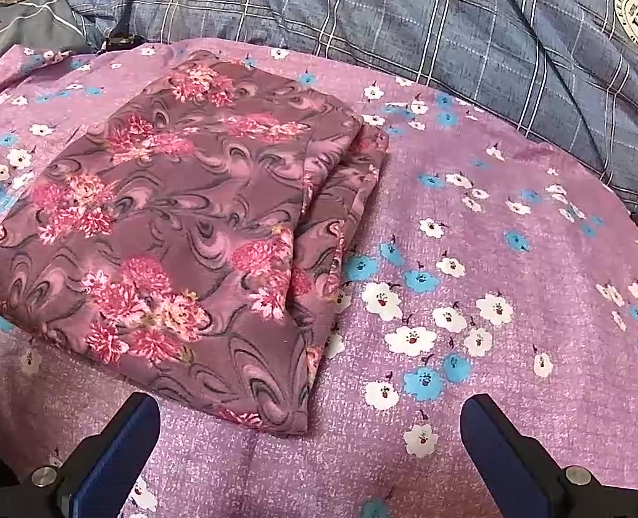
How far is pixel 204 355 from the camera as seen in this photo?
0.504 feet

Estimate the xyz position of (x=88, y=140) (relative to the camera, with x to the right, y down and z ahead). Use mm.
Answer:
(-160, -87, 222)

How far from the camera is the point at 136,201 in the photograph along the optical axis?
19.3 centimetres

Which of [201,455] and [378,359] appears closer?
[201,455]

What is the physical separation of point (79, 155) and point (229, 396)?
189 millimetres

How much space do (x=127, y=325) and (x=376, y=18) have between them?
0.497 metres

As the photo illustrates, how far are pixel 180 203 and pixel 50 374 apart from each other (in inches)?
4.65

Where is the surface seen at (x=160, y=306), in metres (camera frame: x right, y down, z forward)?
(-0.072, 0.021, 0.162)

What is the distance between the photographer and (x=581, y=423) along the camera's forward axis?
17.3cm

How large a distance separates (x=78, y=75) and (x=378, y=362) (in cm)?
53.5

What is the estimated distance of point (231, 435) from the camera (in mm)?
155

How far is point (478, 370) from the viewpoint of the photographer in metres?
0.192

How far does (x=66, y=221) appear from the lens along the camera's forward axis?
177 millimetres

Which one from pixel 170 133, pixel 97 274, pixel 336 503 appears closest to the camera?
pixel 336 503

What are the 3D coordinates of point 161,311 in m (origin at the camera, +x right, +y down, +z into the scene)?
(-0.071, 0.023, 0.160)

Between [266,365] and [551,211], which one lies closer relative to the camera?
[266,365]

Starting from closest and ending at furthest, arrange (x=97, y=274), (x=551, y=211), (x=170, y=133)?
(x=97, y=274) → (x=170, y=133) → (x=551, y=211)

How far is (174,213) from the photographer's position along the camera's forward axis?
0.191 metres

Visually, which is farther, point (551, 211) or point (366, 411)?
point (551, 211)

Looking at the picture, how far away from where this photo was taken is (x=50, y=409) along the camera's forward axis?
0.143 m

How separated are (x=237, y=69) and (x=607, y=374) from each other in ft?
1.289

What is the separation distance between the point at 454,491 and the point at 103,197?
0.796 feet

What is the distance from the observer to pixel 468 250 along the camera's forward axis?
257 millimetres
